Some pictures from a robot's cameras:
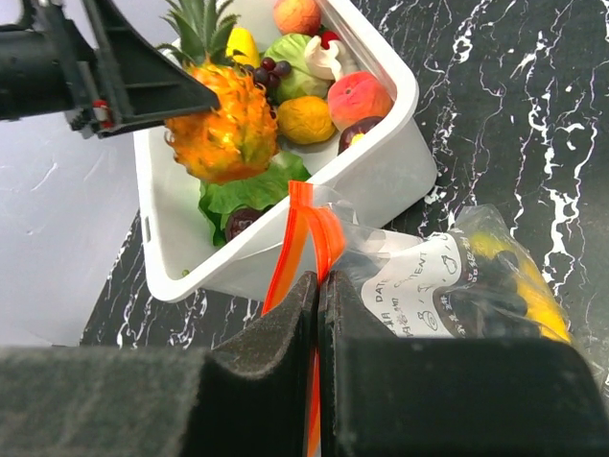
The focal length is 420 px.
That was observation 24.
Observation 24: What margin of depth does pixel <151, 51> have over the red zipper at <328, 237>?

17.5cm

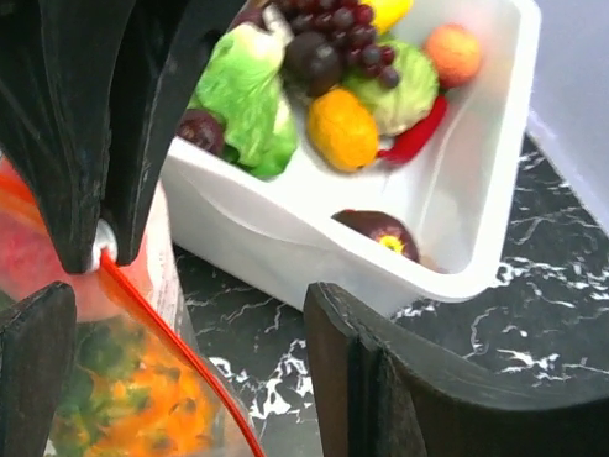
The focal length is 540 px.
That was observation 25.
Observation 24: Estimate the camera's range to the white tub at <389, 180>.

38.4cm

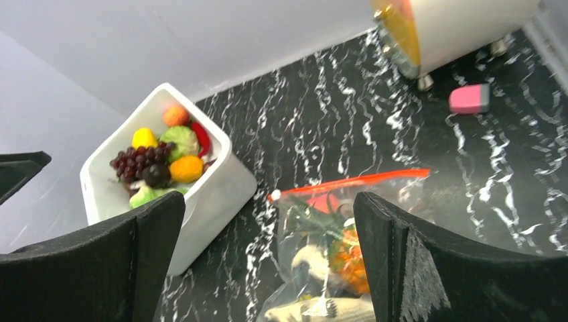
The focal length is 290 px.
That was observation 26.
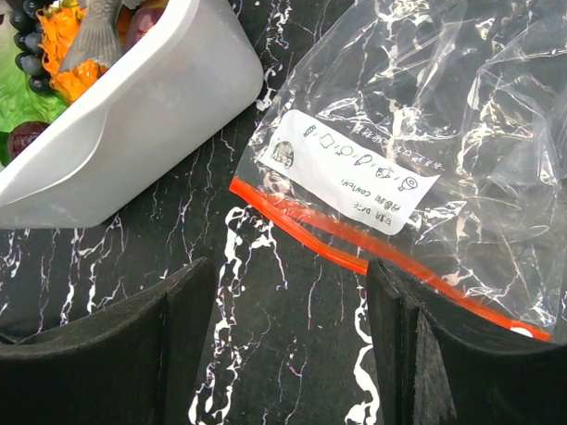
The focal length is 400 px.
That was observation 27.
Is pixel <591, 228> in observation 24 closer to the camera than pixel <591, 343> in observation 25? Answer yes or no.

yes

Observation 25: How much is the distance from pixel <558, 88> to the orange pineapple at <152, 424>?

67.8cm

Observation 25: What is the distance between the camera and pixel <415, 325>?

50.3cm

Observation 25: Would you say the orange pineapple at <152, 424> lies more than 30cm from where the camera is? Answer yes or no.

no

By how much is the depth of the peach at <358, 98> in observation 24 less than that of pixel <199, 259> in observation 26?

12.4cm

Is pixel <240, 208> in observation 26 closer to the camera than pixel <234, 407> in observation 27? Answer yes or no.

no

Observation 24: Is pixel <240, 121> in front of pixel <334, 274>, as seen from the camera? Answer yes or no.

no

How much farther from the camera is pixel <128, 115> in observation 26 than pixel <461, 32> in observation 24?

53.6cm

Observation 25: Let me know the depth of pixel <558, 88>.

72.3cm

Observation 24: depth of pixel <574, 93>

38.9cm

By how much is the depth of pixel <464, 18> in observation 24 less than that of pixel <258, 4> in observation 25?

8.1cm

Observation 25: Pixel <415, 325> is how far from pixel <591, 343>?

19.1cm

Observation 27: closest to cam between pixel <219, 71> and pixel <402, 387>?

pixel <402, 387>

